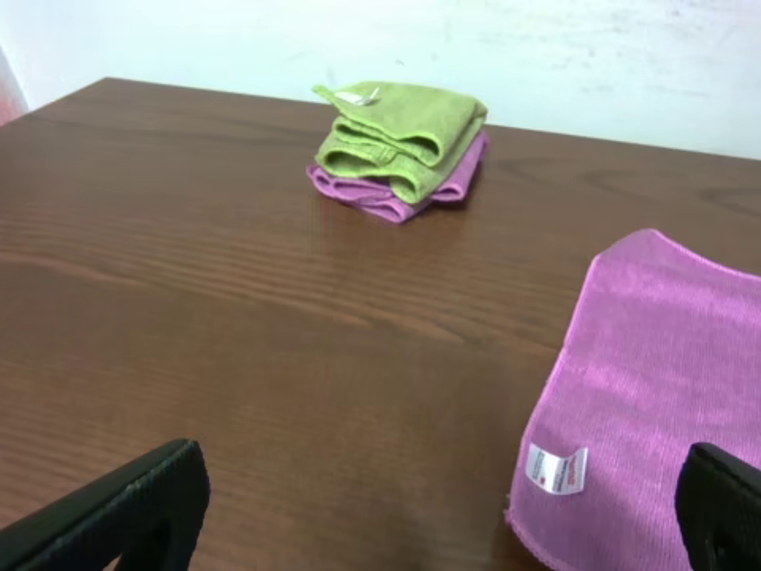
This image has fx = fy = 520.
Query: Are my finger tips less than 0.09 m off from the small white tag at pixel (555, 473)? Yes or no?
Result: No
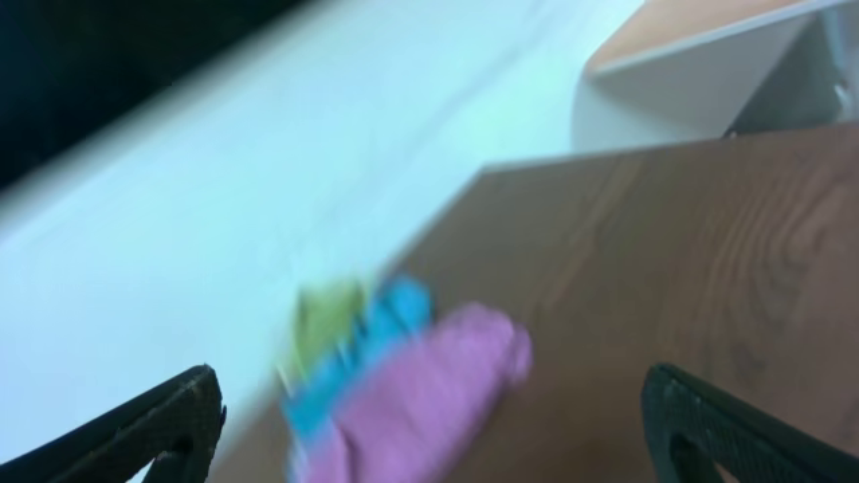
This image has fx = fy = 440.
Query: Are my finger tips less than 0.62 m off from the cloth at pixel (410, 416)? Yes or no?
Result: Yes
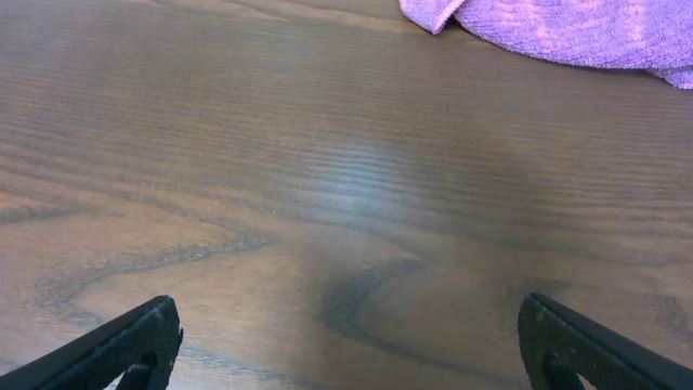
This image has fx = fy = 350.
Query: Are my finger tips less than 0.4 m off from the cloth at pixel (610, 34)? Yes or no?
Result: Yes
